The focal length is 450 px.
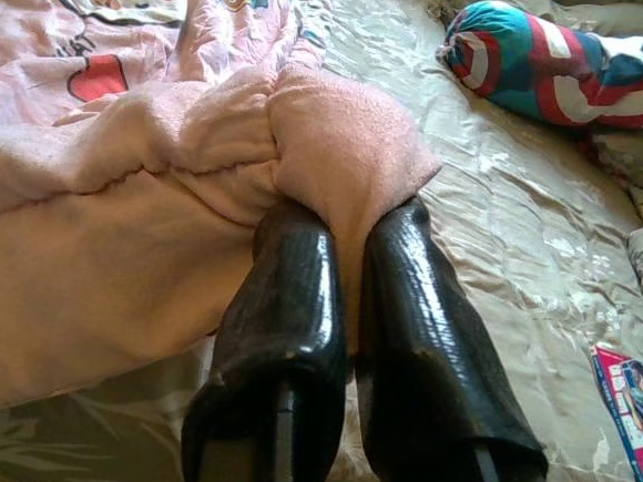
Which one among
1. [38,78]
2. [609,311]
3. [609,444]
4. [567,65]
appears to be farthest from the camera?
[567,65]

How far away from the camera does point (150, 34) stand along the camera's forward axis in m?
0.495

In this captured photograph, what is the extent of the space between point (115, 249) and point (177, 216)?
0.067 feet

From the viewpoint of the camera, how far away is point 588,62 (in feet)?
3.411

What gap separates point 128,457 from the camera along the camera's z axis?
380mm

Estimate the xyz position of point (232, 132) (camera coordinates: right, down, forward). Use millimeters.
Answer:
(-19, -23, 94)

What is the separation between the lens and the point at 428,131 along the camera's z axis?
846 mm

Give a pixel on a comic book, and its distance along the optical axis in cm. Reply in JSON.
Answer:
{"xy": [638, 409], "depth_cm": 64.9}

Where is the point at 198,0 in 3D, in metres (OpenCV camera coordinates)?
(-0.167, -0.327, 0.601)

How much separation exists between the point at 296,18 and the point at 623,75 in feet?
2.600

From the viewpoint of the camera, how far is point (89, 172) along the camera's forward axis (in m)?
0.115

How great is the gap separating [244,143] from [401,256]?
0.046 meters

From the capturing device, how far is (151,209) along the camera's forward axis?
0.108 m

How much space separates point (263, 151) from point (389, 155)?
1.11 inches

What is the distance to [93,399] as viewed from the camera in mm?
331

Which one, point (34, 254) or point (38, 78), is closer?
point (34, 254)

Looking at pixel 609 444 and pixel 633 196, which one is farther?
pixel 633 196

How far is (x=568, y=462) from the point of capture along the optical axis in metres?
0.525
